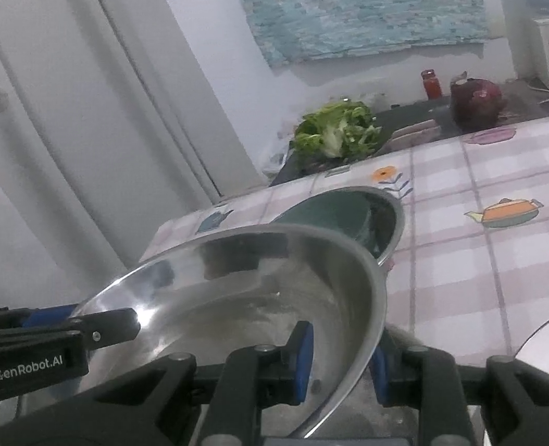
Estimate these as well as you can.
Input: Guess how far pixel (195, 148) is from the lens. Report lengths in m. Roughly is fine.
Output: 2.0 m
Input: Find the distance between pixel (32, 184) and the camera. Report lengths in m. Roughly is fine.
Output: 1.2 m
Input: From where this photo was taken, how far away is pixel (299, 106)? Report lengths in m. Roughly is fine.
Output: 2.2 m
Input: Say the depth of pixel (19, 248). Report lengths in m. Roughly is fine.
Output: 1.2 m
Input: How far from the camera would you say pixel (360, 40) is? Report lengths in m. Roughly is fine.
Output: 1.9 m
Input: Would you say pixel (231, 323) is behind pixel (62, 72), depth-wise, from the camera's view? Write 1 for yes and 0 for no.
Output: 0
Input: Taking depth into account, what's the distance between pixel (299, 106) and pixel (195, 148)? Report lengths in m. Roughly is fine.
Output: 0.7 m
